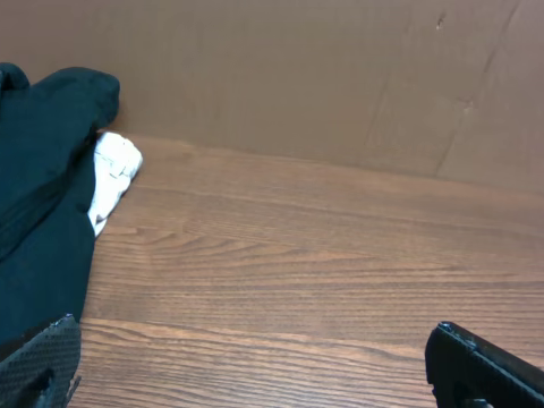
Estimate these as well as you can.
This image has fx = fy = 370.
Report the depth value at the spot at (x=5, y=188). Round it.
Roughly 28 cm

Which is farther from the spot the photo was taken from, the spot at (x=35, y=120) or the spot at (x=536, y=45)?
The spot at (x=536, y=45)

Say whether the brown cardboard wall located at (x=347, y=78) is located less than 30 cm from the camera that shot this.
No

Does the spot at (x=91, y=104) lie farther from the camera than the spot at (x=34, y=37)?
No

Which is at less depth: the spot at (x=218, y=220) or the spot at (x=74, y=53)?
The spot at (x=218, y=220)

